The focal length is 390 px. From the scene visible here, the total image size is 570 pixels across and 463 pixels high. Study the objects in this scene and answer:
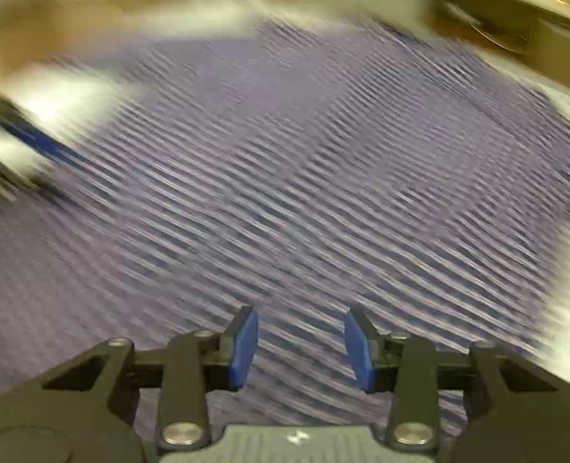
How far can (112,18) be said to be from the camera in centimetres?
244.4

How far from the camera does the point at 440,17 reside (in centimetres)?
138.5

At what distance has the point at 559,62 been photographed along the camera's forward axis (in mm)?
1126

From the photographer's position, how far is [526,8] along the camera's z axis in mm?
1205

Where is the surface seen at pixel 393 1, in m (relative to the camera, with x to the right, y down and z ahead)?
(0.463, -1.016, 1.446)

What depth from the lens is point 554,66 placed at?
1152mm

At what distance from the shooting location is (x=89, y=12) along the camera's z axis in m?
2.70

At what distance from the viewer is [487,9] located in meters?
1.32

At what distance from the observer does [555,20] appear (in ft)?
3.52

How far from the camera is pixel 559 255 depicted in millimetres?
261
